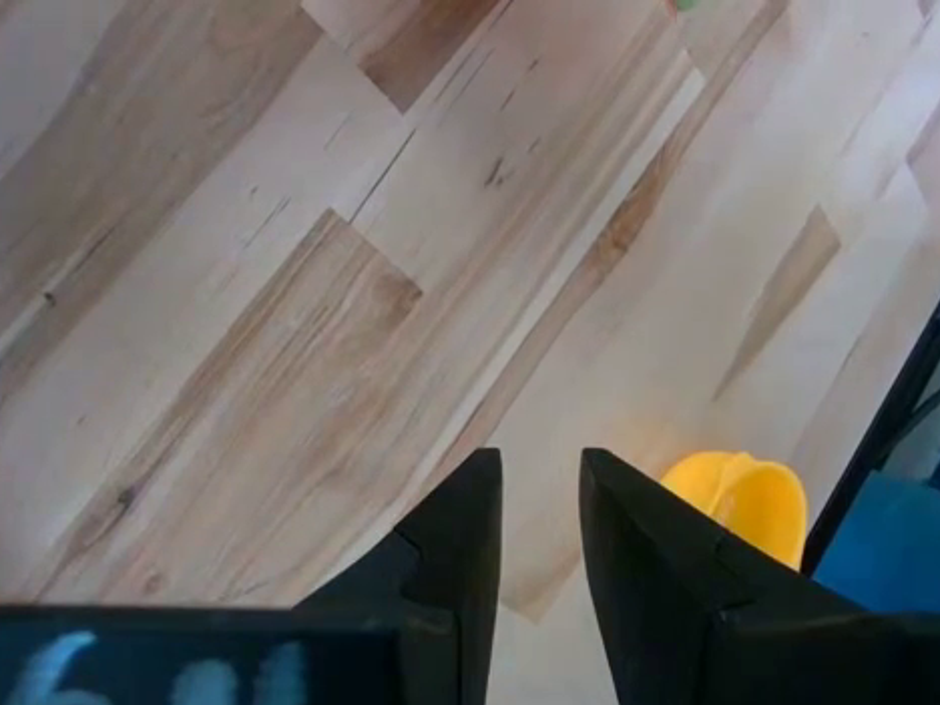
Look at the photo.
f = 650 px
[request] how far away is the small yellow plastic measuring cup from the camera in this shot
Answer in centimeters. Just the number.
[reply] 29.0
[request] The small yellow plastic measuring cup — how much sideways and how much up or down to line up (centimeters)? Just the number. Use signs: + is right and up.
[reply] (+10.5, -9.6)
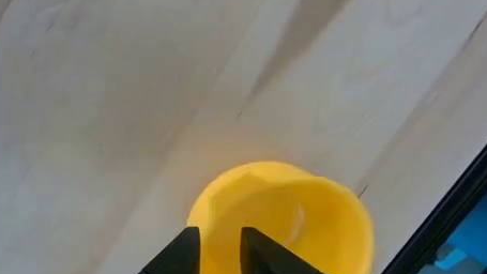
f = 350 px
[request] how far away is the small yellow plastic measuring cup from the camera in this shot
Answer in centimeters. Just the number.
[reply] 13.9
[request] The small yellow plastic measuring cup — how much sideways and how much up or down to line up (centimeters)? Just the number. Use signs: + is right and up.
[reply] (+1.9, +0.3)
